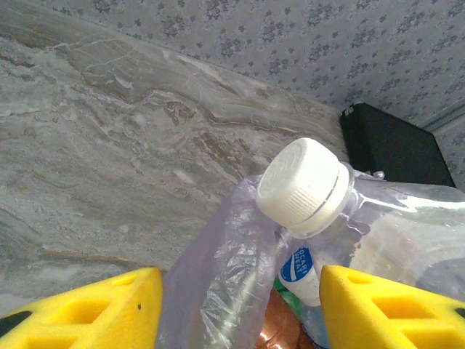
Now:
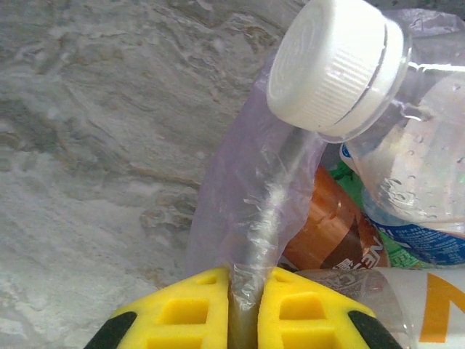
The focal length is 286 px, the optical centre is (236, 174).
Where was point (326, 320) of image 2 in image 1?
on the gripper
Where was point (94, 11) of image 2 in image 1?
[4, 90]
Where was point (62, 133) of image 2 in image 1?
out of view
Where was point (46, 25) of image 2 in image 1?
out of view
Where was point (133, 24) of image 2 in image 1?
[48, 102]
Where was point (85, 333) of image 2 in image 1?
out of view
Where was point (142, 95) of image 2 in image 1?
[58, 172]
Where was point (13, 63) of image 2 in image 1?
out of view
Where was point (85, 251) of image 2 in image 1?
out of view
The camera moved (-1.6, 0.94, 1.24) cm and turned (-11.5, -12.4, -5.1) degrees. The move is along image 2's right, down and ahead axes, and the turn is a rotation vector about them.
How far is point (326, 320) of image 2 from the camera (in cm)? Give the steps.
In image 1: it moves with the camera, so can't triangulate
Depth ≈ 5.9 cm
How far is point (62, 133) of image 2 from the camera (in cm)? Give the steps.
In image 1: out of view, so can't triangulate
Depth ≈ 32.5 cm
